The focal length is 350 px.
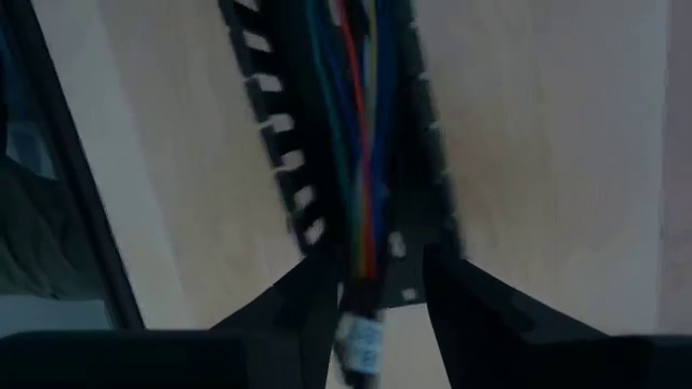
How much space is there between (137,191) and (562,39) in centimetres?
20.2

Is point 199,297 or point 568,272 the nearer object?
point 568,272

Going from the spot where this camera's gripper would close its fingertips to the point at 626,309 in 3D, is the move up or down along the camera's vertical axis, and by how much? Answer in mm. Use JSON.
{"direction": "down", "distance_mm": 31}

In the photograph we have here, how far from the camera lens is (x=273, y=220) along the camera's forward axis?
0.170m

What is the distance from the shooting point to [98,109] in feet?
0.562

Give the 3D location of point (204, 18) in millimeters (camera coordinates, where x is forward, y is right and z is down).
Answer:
(150, -61, -76)

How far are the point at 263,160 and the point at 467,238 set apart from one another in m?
0.099

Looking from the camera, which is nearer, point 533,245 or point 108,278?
point 533,245

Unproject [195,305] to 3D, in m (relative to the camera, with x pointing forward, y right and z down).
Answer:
(0.195, -0.085, 0.061)

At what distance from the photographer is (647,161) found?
0.133 m

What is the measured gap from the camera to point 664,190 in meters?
0.135

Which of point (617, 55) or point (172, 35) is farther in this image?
point (172, 35)

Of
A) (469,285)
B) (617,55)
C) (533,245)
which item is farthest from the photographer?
(533,245)

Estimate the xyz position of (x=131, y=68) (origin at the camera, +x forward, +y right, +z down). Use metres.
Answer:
(0.163, -0.102, -0.060)

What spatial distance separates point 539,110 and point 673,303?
0.332ft

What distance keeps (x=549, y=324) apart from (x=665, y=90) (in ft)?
0.397

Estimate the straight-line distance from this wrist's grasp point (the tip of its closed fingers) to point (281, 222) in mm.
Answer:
74

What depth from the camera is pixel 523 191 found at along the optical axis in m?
0.145

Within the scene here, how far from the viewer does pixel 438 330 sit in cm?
9.1

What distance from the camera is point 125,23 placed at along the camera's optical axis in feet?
0.515

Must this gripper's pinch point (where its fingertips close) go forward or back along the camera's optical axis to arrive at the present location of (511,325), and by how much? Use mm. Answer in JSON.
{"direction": "back", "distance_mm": 51}

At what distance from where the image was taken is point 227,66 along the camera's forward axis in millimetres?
153

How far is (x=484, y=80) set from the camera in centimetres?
13.6

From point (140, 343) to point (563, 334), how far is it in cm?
5.7

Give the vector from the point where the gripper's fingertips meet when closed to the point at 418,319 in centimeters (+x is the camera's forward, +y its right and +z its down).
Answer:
(6.5, 2.5, 4.2)

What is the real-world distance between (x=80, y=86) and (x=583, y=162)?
0.229 meters

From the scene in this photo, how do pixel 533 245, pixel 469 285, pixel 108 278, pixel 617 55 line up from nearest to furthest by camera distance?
1. pixel 469 285
2. pixel 617 55
3. pixel 533 245
4. pixel 108 278
